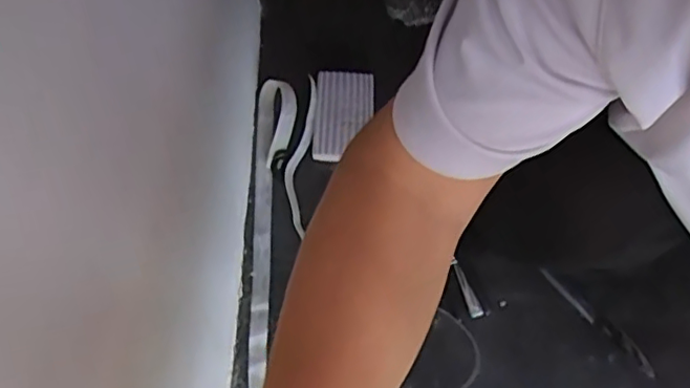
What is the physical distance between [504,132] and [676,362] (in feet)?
1.945

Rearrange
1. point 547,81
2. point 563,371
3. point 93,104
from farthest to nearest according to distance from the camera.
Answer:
1. point 563,371
2. point 93,104
3. point 547,81

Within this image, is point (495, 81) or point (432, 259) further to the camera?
point (432, 259)

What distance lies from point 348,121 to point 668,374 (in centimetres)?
47.7

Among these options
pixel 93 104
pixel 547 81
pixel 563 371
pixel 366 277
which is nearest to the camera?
pixel 547 81

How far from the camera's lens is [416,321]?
34.5cm

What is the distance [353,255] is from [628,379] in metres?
0.542

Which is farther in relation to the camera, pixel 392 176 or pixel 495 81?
pixel 392 176

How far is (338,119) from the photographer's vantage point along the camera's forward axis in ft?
2.437

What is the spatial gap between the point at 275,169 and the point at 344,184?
1.363ft

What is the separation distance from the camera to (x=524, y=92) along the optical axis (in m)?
0.272

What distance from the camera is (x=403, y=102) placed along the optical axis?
12.83 inches

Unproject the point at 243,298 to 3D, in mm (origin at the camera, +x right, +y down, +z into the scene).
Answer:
(-119, 122, 739)

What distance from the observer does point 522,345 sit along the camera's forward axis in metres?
0.735

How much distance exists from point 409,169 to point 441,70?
0.204ft

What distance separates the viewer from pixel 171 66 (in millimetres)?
447

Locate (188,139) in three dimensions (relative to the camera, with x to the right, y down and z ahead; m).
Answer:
(-0.128, -0.044, 0.516)

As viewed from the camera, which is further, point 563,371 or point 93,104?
point 563,371

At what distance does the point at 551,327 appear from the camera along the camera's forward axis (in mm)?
738

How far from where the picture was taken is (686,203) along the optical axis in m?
0.355

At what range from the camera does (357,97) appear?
75.1 cm

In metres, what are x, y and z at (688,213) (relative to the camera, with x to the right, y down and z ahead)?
(0.195, 0.011, 0.357)

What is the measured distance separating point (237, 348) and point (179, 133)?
1.021 ft
